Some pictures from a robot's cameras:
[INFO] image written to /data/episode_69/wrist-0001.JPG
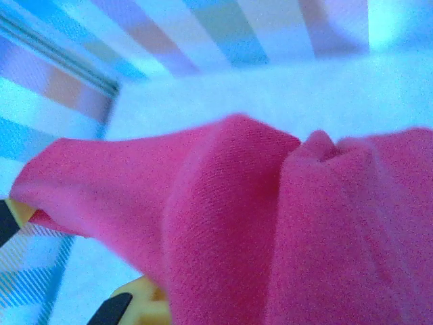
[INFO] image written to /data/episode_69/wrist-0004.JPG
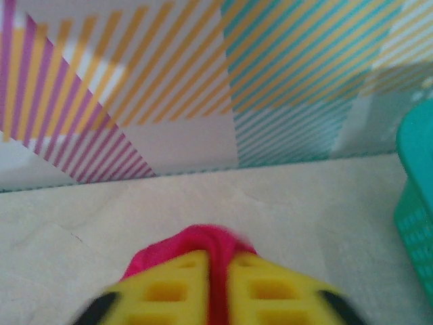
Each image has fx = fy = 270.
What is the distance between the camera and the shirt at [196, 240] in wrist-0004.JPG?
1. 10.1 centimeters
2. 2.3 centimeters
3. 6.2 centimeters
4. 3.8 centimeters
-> 1.
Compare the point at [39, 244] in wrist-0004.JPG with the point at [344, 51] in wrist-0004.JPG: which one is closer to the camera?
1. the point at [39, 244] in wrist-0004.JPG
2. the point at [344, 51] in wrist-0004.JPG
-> 2.
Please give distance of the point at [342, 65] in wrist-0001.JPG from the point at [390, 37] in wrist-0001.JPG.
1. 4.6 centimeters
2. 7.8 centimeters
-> 2.
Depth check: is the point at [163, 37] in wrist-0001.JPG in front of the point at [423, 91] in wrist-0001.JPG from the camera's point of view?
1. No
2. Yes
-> 1.
